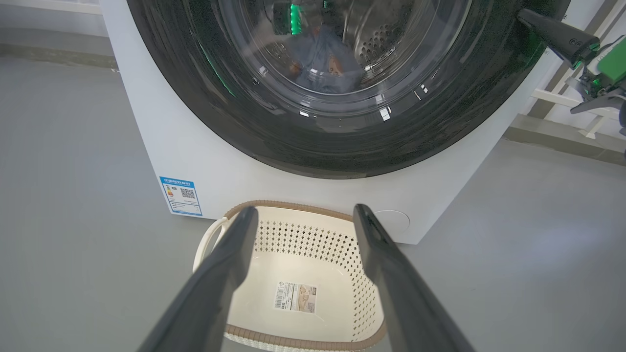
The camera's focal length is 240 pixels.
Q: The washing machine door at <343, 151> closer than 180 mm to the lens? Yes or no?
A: No
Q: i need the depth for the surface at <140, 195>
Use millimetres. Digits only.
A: 584
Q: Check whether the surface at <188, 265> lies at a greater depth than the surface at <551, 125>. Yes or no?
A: No
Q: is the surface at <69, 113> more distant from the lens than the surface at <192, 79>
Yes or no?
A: Yes
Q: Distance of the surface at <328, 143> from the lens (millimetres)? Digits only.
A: 357
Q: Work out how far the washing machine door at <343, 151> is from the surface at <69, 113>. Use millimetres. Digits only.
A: 955
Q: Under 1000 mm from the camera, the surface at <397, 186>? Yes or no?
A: Yes
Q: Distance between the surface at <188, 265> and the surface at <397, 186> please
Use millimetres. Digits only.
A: 435
